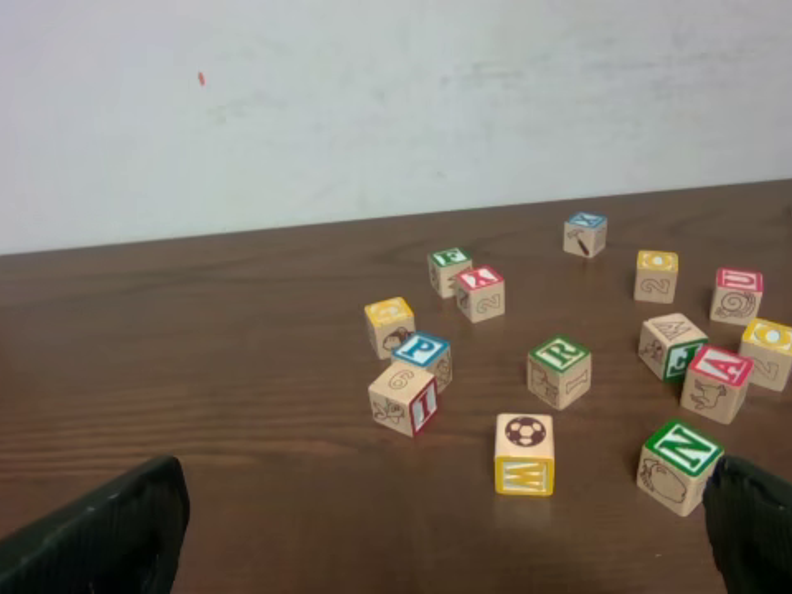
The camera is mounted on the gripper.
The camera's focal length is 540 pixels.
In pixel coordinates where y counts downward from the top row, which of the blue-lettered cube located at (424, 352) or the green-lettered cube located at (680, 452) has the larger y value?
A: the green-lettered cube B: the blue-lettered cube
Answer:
A
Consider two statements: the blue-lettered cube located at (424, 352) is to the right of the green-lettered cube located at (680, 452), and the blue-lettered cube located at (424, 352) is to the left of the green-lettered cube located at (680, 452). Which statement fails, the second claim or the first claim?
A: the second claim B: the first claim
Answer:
B
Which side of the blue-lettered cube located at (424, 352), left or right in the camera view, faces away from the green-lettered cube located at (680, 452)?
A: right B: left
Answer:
B
